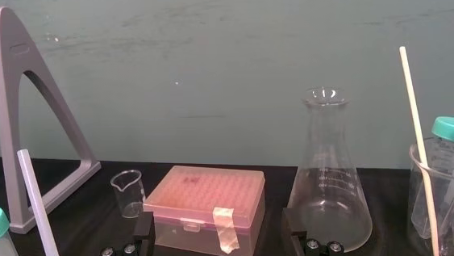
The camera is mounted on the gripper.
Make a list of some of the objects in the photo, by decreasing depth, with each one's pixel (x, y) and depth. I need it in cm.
small glass beaker: [127, 185], 38.3 cm
glass Erlenmeyer flask: [327, 196], 29.8 cm

